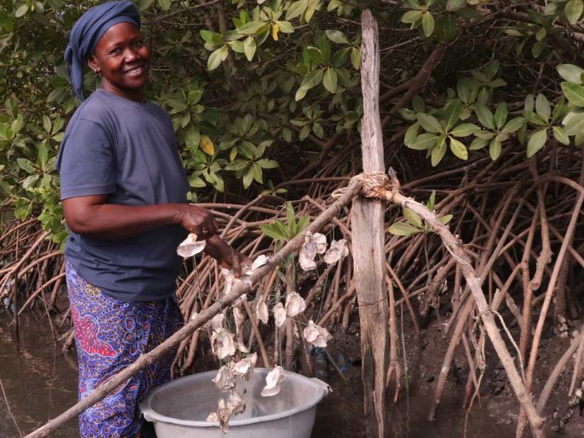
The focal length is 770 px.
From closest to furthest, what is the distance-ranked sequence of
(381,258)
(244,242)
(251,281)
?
(251,281)
(381,258)
(244,242)

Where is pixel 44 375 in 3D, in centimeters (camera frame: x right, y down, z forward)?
(-123, 78, 380)

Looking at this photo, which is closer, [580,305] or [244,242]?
[580,305]

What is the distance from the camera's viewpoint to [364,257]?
2.20m

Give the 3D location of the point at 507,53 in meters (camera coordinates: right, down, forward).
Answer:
(1.00, -0.77, 3.66)

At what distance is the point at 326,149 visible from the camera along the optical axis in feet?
12.5

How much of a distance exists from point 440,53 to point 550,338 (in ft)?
3.93

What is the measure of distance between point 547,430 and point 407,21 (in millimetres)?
1446

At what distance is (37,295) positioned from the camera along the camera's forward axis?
15.2ft

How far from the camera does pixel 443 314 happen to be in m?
3.44

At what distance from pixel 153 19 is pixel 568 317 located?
2.14 metres

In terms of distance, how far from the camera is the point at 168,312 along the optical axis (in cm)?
208

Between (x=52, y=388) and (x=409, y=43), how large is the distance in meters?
2.30

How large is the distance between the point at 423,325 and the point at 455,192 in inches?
23.4

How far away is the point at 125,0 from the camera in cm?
199

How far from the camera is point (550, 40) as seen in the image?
9.66 ft

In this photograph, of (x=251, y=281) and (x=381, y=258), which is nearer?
(x=251, y=281)

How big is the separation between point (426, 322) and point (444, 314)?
10cm

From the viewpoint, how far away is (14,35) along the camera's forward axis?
321cm

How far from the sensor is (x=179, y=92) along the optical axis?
11.0ft

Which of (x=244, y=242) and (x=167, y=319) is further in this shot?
(x=244, y=242)

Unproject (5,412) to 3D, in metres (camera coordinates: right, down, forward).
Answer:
(-1.22, 0.83, 3.25)

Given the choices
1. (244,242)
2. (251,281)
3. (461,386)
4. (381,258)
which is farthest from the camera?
(244,242)
